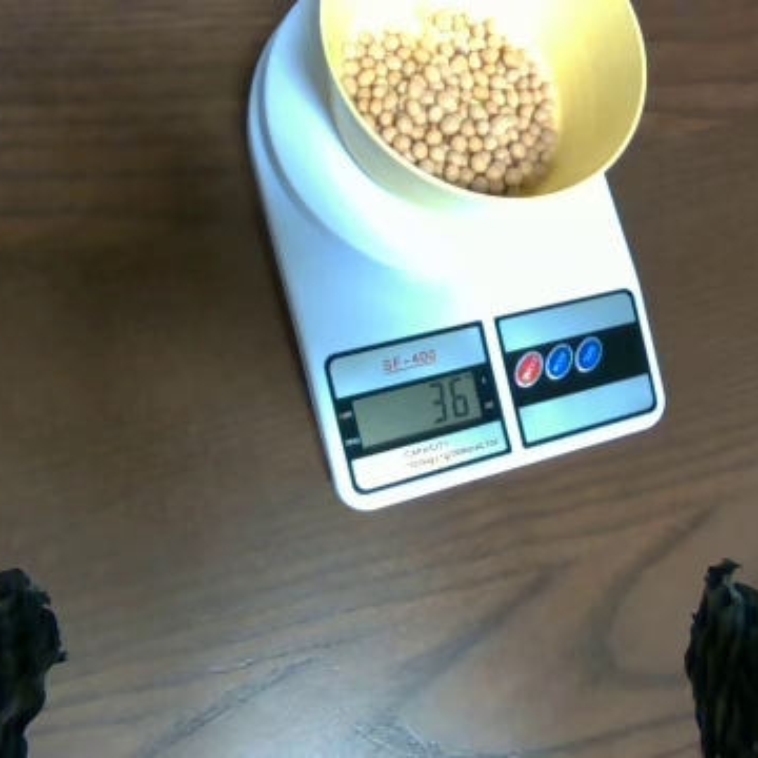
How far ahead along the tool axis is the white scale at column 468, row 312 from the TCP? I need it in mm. Approx. 191mm.
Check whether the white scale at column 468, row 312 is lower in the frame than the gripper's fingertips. No.
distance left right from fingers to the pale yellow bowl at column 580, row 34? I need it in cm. 7.9cm right.
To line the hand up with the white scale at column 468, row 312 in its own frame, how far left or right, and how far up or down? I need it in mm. You'd move 37mm right and 26mm down.
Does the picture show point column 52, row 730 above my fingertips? No.
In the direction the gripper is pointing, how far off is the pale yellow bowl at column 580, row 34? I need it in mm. 226mm along the approach axis.
